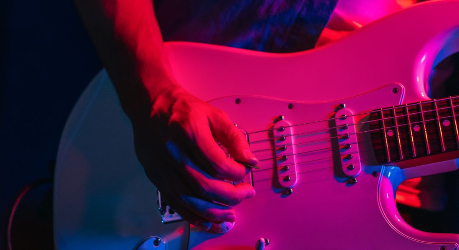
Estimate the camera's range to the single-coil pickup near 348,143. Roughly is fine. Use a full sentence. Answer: The estimated depth of the single-coil pickup near 348,143 from the camera is 0.45 m.
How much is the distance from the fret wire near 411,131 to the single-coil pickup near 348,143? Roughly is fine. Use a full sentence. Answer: The vector from the fret wire near 411,131 to the single-coil pickup near 348,143 has a length of 0.06 m.
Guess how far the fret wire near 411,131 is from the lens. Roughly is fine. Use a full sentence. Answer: In this image, the depth of the fret wire near 411,131 is roughly 0.44 m.
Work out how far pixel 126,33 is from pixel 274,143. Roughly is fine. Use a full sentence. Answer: A straight line from pixel 126,33 to pixel 274,143 would be 0.20 m long.
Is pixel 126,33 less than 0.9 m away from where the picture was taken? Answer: yes
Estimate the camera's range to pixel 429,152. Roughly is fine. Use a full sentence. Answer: The estimated depth of pixel 429,152 from the camera is 0.43 m.
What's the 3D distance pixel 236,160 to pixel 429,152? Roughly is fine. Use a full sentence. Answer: The direct distance between pixel 236,160 and pixel 429,152 works out to 0.19 m.
